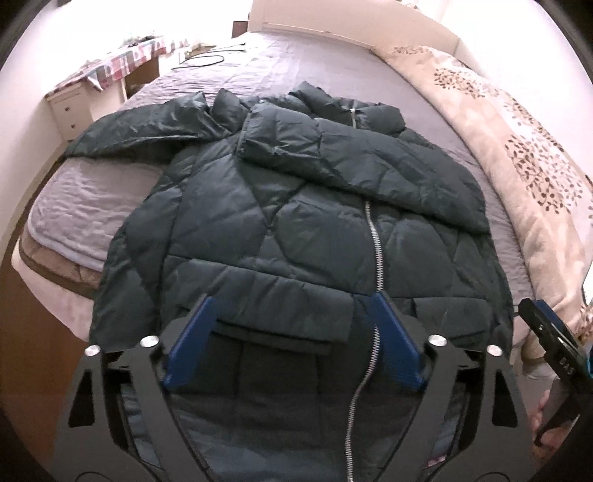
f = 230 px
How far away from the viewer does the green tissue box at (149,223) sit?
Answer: not in frame
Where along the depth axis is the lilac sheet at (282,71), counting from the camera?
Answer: 54cm
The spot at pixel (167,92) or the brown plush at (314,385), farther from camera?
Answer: not in frame
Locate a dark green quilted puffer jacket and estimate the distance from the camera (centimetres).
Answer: (297,230), 20cm
